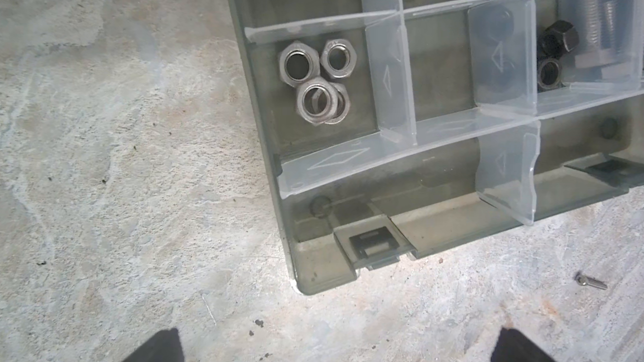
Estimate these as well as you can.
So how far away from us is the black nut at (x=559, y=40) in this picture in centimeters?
22.9 cm
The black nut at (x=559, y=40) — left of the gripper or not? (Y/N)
N
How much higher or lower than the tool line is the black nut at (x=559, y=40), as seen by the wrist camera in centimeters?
up by 4.9 cm
